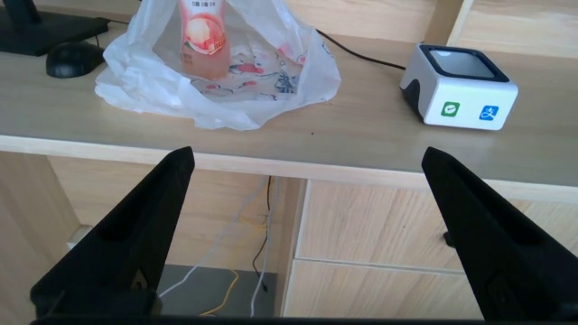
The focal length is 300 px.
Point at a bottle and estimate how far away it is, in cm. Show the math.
Position in the image: (205, 50)
Edge pixels: (182, 40), (227, 39)
Size in pixels = √((227 − 182)² + (40 − 39)²) = 45 px
Physical size ≈ 5.9 cm
Depth = focal length × physical size / size in pixels = 300 × 5.9 / 45 = 39.3 cm
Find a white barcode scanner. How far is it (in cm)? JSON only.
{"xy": [461, 93], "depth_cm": 32.9}
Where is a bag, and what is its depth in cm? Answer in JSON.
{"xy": [284, 78], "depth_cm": 38.5}
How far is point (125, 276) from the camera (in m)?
0.07
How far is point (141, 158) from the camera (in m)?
0.28
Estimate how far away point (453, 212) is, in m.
0.10
